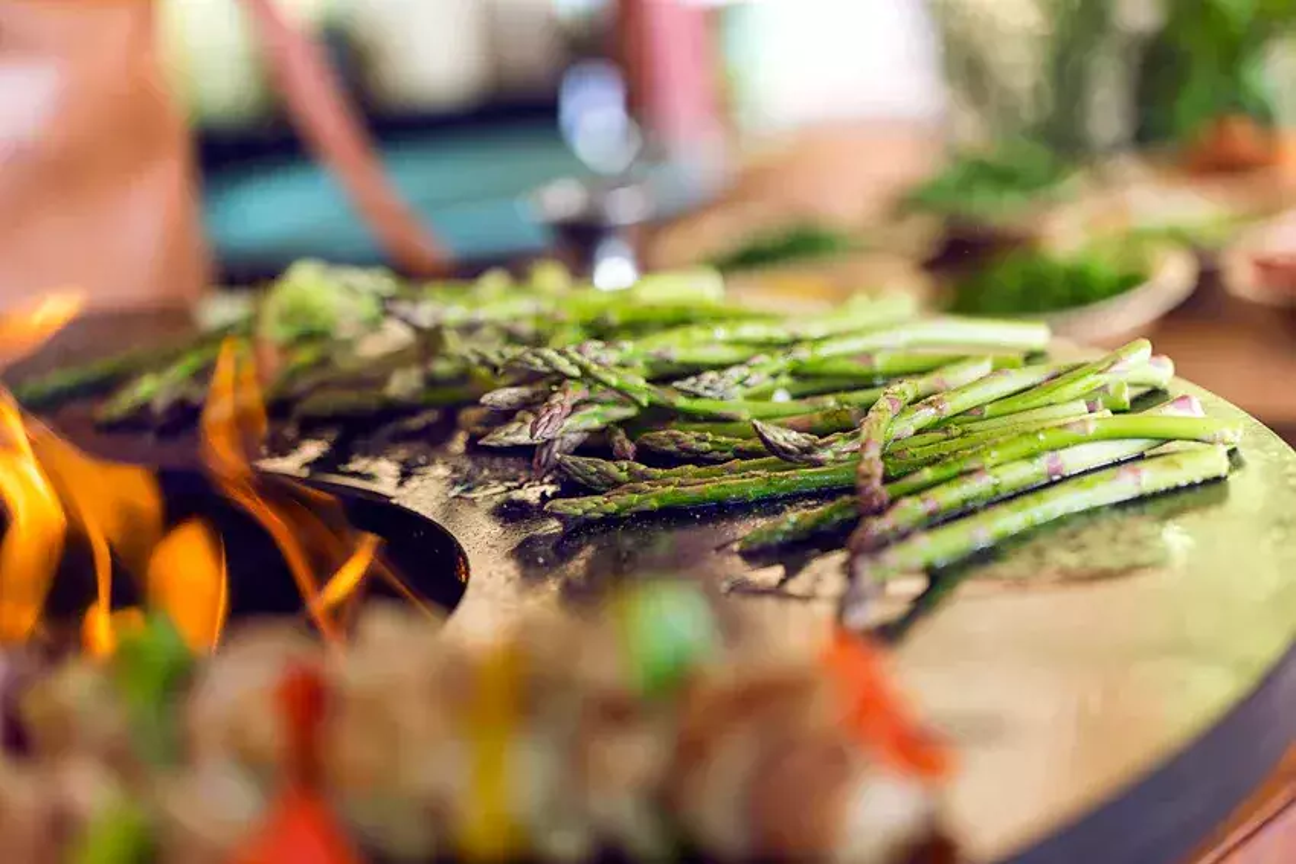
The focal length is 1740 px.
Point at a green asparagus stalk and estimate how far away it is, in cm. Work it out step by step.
Position in the image: (1032, 517)
Edges: (853, 578), (1225, 450)
Apparent size = √((1225 - 853)² + (578 - 450)²) = 393 px
Physical size ≈ 9.9 cm
Depth = focal length × physical size / apparent size = 1740 × 9.9 / 393 = 43.8 cm
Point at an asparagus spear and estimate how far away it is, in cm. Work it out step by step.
Position in the image: (909, 482)
Edges: (555, 512), (1238, 427)
Apparent size = √((1238 - 555)² + (512 - 427)²) = 688 px
Physical size ≈ 18.2 cm
Depth = focal length × physical size / apparent size = 1740 × 18.2 / 688 = 46.0 cm
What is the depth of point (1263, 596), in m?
0.403
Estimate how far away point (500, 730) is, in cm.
33.7
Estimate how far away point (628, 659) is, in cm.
34.0
